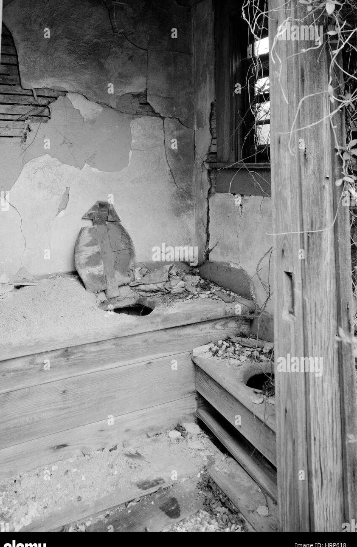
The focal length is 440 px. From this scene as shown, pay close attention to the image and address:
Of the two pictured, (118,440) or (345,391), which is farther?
(118,440)

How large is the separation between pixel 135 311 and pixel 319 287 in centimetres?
226

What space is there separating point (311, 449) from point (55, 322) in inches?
68.8

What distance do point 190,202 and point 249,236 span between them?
92 cm

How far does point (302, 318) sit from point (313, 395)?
282 millimetres

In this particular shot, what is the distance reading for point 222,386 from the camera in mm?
2616

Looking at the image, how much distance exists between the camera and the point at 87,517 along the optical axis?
7.26 feet

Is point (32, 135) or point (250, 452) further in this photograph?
point (32, 135)

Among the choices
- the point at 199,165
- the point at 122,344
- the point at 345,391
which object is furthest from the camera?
the point at 199,165

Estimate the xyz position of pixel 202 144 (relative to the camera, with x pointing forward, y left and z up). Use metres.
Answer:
(3.84, -0.21, 1.13)

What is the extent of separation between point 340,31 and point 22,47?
102 inches

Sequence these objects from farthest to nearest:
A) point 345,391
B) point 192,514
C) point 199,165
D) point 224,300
point 199,165 → point 224,300 → point 192,514 → point 345,391

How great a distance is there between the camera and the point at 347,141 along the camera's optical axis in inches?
66.2

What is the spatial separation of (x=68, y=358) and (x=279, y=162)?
1.70m

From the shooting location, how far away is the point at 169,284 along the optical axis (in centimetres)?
369

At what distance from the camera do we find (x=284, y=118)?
5.26 feet

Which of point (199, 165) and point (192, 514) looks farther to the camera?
point (199, 165)

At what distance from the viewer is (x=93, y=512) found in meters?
2.24

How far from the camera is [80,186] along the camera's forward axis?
3532 mm

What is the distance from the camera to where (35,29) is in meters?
3.28

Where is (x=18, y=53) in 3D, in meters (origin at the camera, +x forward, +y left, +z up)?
(3.22, 1.19, 1.63)

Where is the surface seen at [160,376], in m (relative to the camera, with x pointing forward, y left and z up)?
(2.89, 0.12, -0.68)

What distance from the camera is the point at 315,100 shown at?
1.56m
